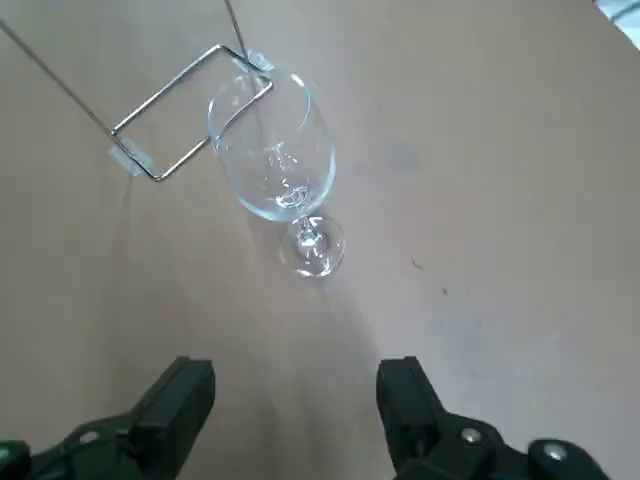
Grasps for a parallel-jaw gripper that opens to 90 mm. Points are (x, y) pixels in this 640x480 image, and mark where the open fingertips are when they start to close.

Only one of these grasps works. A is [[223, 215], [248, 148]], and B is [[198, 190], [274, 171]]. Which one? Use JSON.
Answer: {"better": "A", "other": "finger_hits_object"}

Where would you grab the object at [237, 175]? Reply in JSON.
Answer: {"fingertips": [[236, 221], [293, 142]]}

